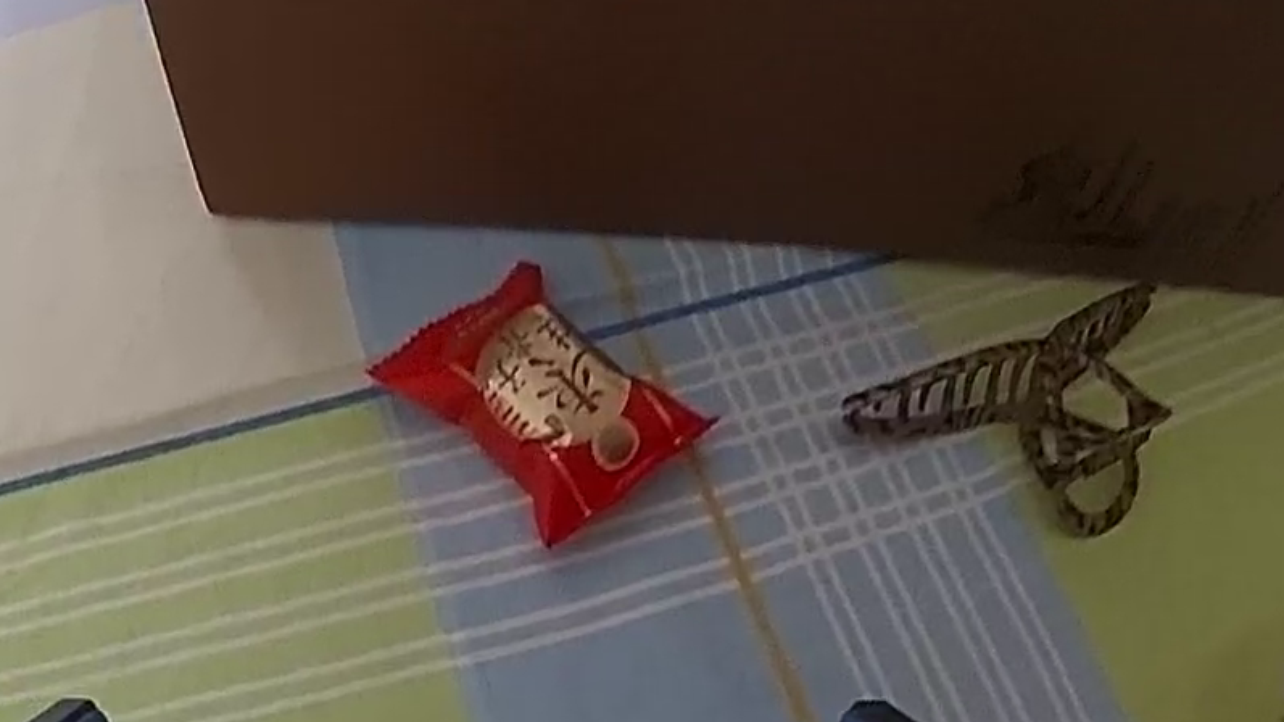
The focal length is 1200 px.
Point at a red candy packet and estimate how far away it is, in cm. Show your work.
Pixel: (503, 366)
Endpoints: (455, 313), (632, 487)
Span in the image = √((632 − 455)² + (487 − 313)²) = 248 px
Actual span ≈ 6.3 cm
Depth = focal length × actual span / span in the image = 1200 × 6.3 / 248 = 30.5 cm
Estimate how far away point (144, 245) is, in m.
0.33
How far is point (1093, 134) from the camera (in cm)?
26.8
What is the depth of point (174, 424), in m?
0.30
